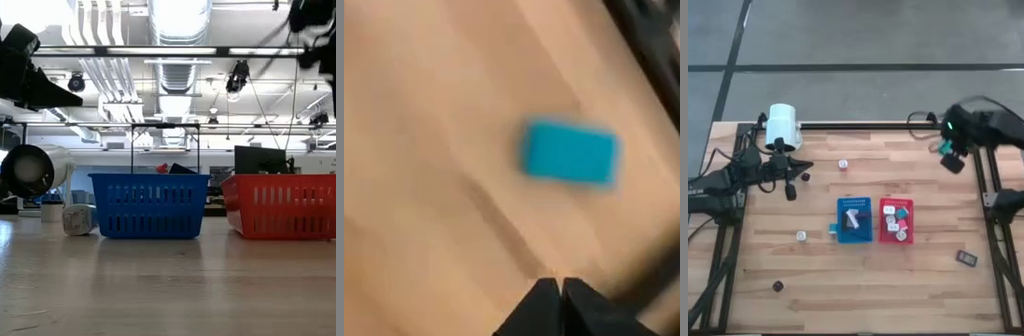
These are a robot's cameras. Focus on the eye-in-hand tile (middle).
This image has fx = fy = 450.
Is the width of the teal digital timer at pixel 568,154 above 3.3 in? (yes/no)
no

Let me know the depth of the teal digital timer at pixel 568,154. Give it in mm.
298 mm

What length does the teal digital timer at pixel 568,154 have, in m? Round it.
0.07 m

